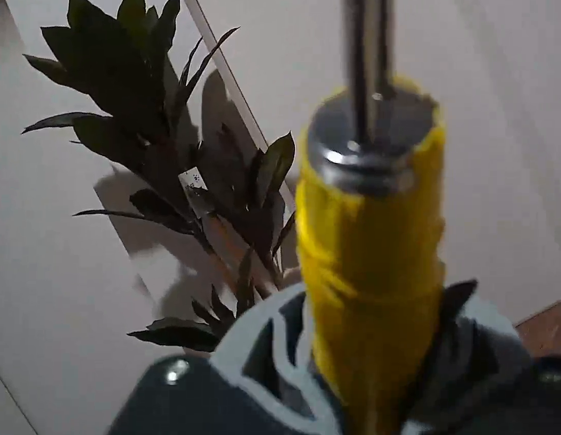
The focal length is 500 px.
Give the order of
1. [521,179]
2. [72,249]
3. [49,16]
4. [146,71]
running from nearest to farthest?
1. [146,71]
2. [49,16]
3. [521,179]
4. [72,249]

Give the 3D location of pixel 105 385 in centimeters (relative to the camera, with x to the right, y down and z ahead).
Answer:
(-63.0, 60.3, 190.4)

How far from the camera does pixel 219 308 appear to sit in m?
1.453

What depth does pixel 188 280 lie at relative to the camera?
1.602 meters

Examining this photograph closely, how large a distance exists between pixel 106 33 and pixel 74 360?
4.048 ft

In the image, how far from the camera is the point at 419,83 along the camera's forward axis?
5.214 feet

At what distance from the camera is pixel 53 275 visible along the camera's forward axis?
182.2cm

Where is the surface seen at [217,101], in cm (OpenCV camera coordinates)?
(-19.5, -33.0, 146.0)

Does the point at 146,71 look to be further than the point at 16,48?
No

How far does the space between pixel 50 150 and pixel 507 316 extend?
168.7cm

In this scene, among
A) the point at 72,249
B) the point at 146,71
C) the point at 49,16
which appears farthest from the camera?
the point at 72,249

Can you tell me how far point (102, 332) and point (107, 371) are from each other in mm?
151

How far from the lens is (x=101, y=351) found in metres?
1.873

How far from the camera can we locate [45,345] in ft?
6.202

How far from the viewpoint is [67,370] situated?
1906mm

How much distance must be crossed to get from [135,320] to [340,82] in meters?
1.073

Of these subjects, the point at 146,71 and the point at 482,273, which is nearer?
the point at 146,71

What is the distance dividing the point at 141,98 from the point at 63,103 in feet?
1.670

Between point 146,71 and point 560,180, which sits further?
point 560,180

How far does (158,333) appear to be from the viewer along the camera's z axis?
1.354m

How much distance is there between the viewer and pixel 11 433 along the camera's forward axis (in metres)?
1.869

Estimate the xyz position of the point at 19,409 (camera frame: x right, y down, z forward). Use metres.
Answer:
(-0.989, 0.728, 1.968)

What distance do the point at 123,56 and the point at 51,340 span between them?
45.55 inches
